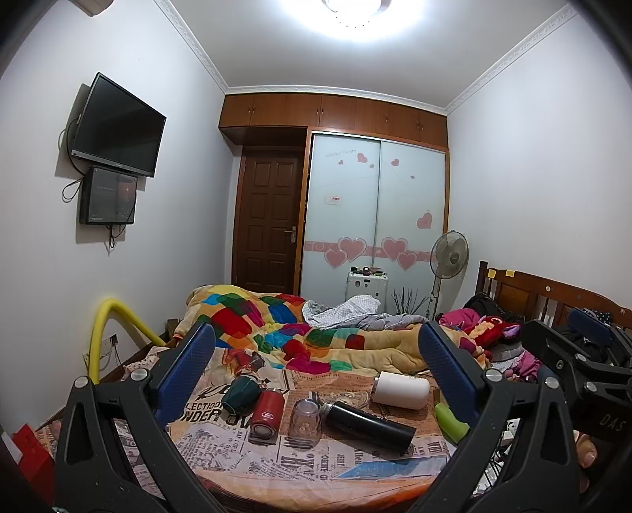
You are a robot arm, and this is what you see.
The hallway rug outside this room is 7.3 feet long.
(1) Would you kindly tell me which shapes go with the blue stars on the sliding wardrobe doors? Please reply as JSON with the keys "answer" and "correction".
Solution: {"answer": null, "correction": "The sliding doors are decorated with pink or red hearts; no blue stars are visible on them."}
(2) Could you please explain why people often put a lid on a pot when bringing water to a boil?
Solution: A lid traps heat and steam, so the water boils sooner and less energy is used.
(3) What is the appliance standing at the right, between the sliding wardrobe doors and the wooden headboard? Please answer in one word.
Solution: Fan
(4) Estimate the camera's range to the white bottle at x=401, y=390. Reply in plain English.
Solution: It's about 47.9 cm away.
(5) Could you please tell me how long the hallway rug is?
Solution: 7.3 feet
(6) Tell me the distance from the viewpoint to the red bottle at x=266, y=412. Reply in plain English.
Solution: The depth is 40.9 cm.
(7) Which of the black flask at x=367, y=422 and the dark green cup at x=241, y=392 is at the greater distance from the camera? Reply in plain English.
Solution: It's the dark green cup.
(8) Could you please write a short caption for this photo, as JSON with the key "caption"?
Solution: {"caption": "A robot gripper facing several bottles laid out on newspaper in a bedroom"}
